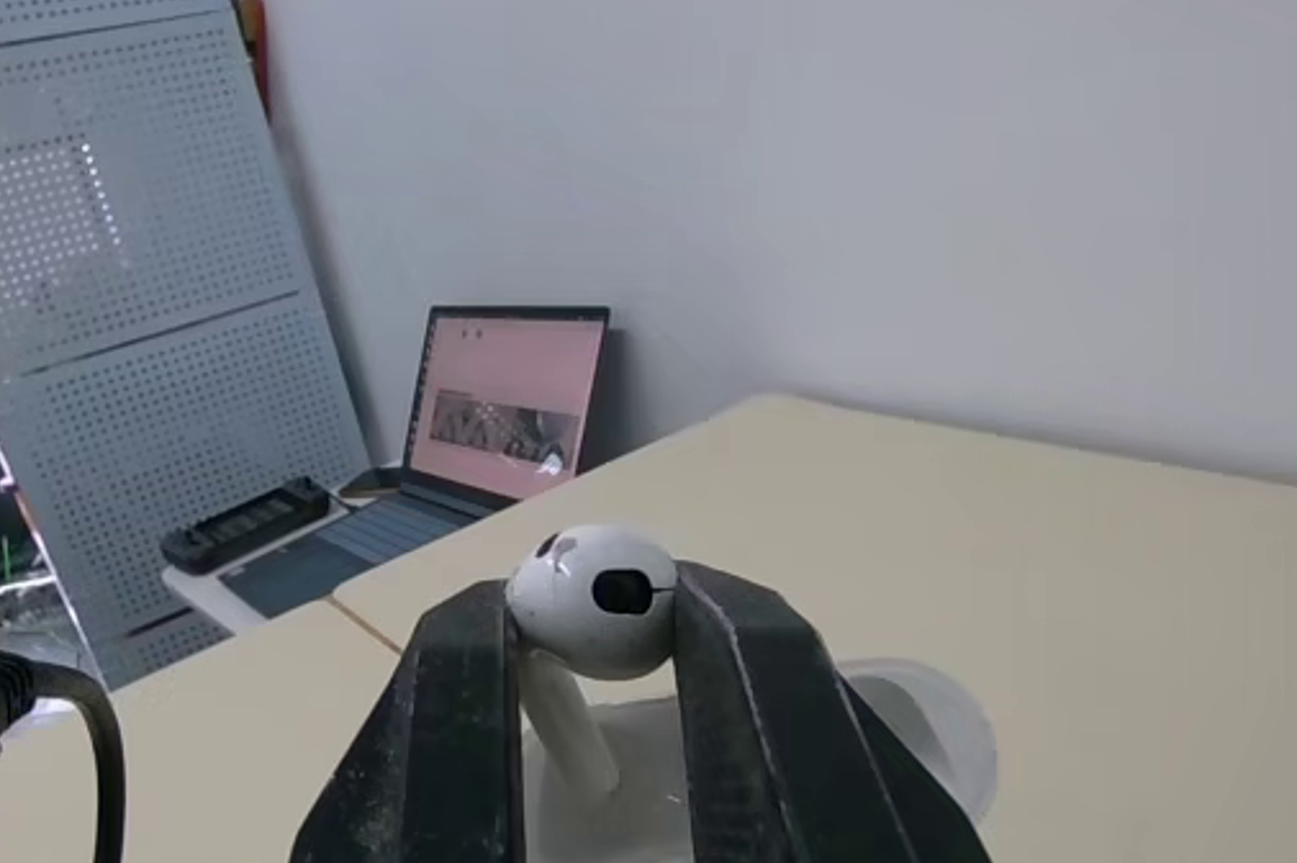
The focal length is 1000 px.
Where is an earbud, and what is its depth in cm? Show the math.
Position in the image: (591, 599)
Edge pixels: (590, 527), (590, 797)
Size in pixels = 797 - 527 = 270 px
Physical size ~ 2.8 cm
Distance from the camera = focal length * physical size / size in pixels = 1000 * 2.8 / 270 = 10.4 cm
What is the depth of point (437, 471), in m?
1.188
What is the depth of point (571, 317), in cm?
99.5
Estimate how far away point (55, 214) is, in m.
1.332
